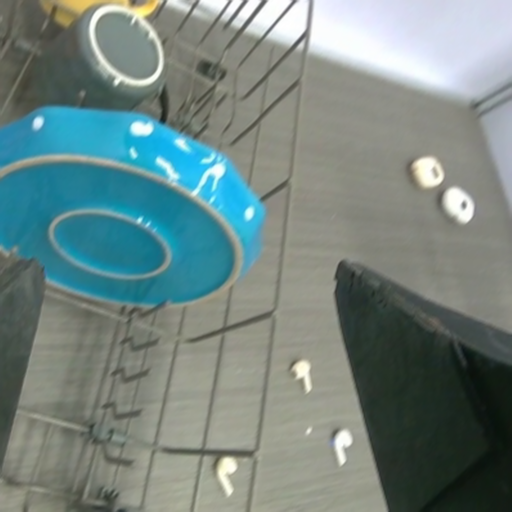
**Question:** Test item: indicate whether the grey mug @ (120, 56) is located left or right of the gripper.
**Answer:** left

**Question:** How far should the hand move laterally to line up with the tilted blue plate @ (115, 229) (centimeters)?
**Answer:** left by 4.8

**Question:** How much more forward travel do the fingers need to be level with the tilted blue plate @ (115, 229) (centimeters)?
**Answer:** 10.7

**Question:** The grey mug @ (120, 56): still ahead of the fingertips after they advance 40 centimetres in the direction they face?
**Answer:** No

